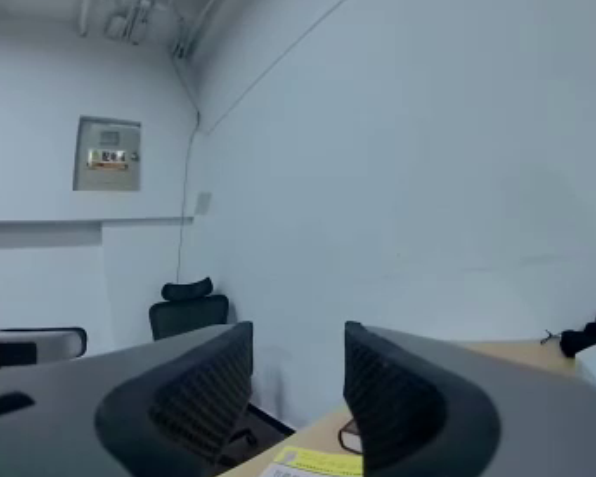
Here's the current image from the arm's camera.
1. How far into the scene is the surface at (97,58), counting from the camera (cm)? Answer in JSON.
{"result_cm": 142.9}
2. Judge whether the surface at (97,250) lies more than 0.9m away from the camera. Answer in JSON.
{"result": true}
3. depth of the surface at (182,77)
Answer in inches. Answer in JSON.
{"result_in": 74.1}
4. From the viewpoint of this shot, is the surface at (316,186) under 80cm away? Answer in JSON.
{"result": false}
